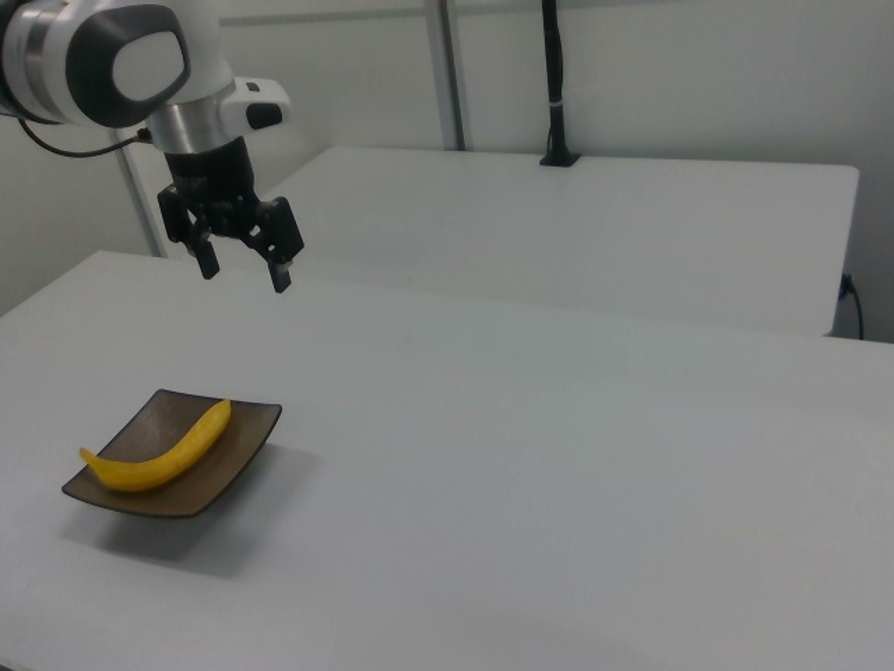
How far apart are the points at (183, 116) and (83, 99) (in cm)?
11.2
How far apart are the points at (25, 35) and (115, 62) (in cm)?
7.4
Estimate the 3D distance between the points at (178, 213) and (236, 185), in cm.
10.5
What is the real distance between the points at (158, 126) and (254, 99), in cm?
8.8
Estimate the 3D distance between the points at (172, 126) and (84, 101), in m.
0.11
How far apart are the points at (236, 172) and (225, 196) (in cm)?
2.5
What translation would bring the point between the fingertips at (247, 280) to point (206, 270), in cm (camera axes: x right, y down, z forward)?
-4.5, -1.1, 0.2
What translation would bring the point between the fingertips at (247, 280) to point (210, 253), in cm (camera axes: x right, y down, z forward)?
-4.1, -2.9, 0.4
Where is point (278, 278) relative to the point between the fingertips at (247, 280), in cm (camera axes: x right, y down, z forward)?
4.0, 0.1, -3.4
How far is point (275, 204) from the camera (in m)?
0.81
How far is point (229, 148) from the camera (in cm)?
79.1
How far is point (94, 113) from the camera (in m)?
0.65
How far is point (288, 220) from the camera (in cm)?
83.1
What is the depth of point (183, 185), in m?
0.80
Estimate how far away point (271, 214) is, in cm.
80.8
